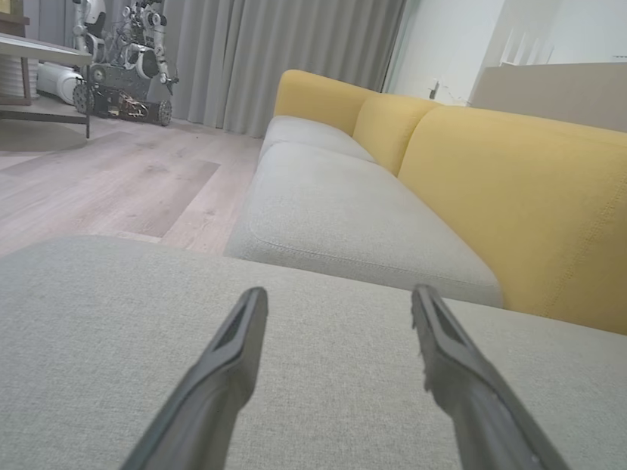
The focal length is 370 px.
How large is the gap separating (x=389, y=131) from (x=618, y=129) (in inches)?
42.65

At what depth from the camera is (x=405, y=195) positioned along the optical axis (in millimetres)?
1190

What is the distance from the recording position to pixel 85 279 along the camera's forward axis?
37.6 cm

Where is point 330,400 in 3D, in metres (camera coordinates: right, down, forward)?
(0.014, 0.130, 0.278)

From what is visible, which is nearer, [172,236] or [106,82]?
[172,236]

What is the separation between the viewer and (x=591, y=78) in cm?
110.0

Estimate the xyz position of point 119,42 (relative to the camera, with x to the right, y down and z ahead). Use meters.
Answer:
(-1.546, -1.540, 3.136)

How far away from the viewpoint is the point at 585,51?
147.2 cm

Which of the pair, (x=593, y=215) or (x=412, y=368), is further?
(x=593, y=215)

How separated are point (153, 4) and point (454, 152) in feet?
9.771

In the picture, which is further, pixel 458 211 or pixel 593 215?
pixel 458 211

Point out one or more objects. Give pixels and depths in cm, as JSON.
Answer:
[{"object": "yellow backrest", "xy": [556, 204], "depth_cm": 71.0}]

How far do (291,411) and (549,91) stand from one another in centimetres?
146.7

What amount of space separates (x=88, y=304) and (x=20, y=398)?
113 mm

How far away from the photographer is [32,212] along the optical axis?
1.269 m

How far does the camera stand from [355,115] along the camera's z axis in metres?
2.831

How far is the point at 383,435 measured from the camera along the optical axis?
256 millimetres

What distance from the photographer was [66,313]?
1.054ft
